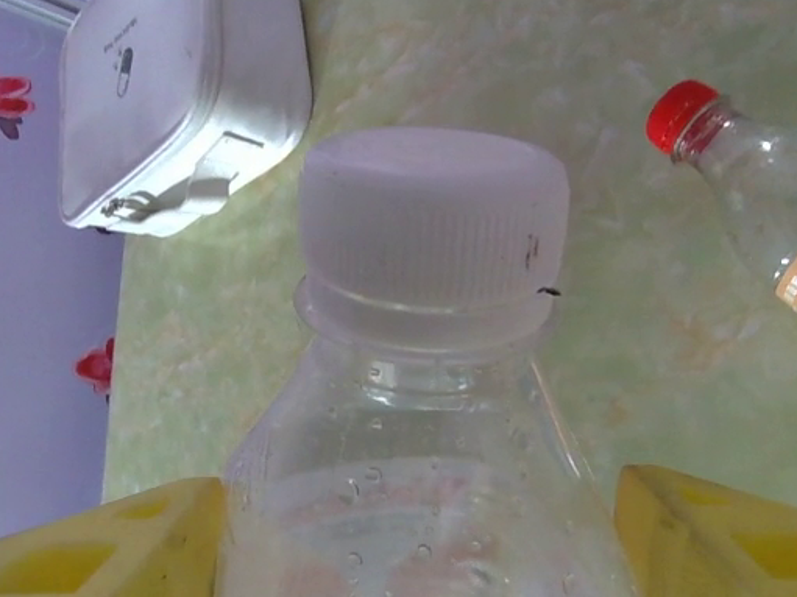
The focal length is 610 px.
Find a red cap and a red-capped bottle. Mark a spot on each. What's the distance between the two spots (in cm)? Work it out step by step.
Red cap: at (688, 98), depth ≈ 23.8 cm
Red-capped bottle: at (760, 173), depth ≈ 22.7 cm
Difference in the image plane ≈ 3.8 cm
Depth difference = 23.8 - 22.7 = 1.1 cm
Straight-line distance = √(difference in the image plane² + depth difference²) = √(3.8² + 1.1²) = 4.0 cm
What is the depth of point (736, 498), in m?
0.078
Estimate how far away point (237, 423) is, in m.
0.478
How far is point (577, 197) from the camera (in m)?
0.311
